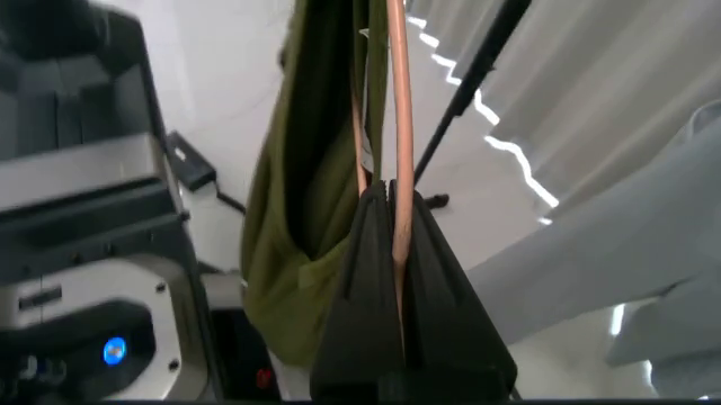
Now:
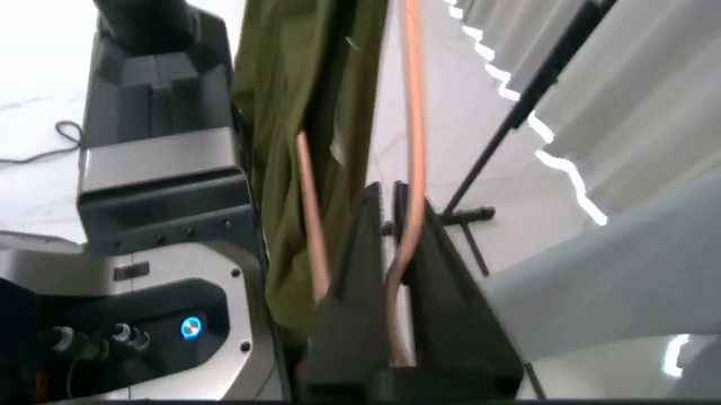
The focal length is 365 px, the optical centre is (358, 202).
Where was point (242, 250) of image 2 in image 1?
[168, 262]
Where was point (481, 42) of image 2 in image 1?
[425, 31]
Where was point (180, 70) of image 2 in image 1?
[89, 74]
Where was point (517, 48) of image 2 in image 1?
[459, 37]
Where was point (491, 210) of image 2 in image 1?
[445, 197]
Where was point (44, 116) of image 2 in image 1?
out of view
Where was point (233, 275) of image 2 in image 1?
[158, 289]
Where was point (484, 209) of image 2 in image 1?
[439, 197]
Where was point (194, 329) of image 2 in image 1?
[118, 351]
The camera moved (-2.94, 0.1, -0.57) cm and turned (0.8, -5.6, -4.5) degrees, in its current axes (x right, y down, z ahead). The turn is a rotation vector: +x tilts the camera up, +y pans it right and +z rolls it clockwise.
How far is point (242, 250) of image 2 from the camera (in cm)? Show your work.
Match in image 1: (168, 262)
Lens distortion: small
Corrected for the turn = (168, 262) rotated by (-0.8, 5.6, 4.5) degrees = (207, 251)
Shift in x = 207 - 242 = -35 px
Pixels from centre = 207 - 358 = -151 px
Depth = (focal length * move right - pixels from centre * move ahead) / shift = (365 * (-2.94) - (-151) * (-0.57)) / (-35) = (-1073.1 - 86.07) / (-35) = -1159.17 / (-35) = 33.1 cm
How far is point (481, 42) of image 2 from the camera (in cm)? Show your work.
Match in image 1: (425, 31)
Lens distortion: small
Corrected for the turn = (425, 31) rotated by (-0.8, 5.6, 4.5) degrees = (475, 40)
Shift in x = 475 - 481 = -6 px, too small to triangulate
Estimated depth: about 176.1 cm
